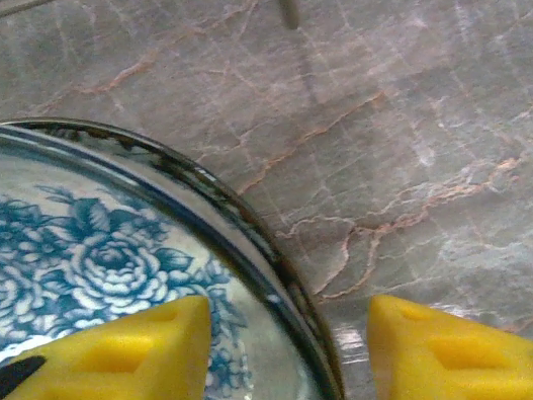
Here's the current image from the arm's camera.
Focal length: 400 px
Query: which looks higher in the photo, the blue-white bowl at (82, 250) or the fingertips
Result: the blue-white bowl at (82, 250)
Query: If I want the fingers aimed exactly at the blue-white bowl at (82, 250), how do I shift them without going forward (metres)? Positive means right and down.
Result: [-0.052, -0.010]
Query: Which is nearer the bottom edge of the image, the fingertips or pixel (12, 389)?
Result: pixel (12, 389)
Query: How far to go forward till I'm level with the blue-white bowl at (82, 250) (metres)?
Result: 0.011
